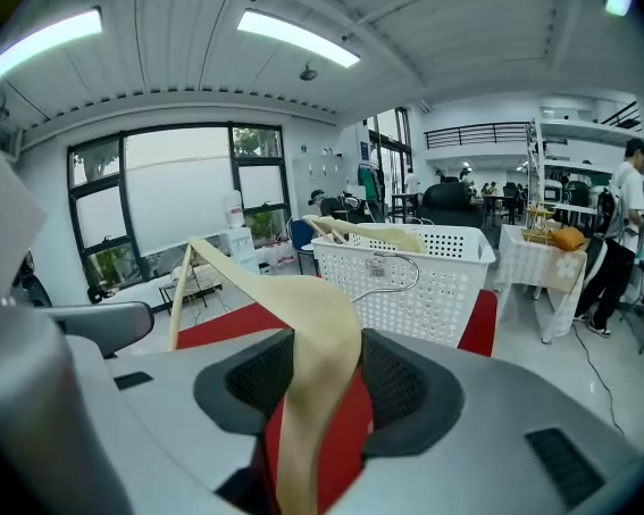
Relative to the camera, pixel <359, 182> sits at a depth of 3.67 m.
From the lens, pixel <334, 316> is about 0.11 m away.
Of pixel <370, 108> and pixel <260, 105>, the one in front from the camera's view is pixel <260, 105>.
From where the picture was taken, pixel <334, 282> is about 0.40 m away.
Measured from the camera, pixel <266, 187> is 2.92 m away.
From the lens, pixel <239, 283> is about 0.13 m away.
